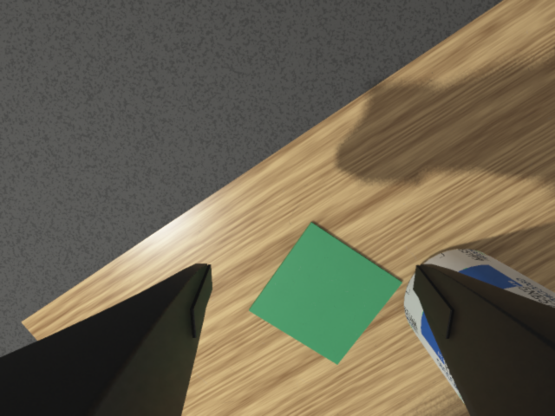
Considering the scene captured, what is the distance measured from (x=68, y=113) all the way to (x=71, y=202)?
0.052 meters

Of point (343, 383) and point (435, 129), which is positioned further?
point (343, 383)

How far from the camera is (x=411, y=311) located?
209 mm

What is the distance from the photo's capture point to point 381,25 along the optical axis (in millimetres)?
195

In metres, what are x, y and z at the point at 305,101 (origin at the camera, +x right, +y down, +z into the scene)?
(0.016, -0.060, 0.203)

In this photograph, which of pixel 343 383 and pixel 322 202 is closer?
pixel 322 202

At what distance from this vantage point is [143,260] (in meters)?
0.220

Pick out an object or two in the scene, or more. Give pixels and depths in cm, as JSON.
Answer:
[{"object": "tile", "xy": [324, 294], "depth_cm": 22.2}]

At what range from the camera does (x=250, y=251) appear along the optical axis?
0.720 feet

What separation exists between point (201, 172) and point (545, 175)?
0.201m

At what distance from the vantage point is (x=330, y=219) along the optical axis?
21.6cm

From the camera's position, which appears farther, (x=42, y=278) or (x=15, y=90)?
(x=42, y=278)

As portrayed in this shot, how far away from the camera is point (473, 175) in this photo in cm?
21.1

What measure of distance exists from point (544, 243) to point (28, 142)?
312mm

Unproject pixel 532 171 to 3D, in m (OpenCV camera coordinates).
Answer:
(0.149, -0.022, 0.210)

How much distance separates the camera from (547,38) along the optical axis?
0.196 metres

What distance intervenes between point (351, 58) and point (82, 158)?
0.537 ft

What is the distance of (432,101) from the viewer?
0.202 meters
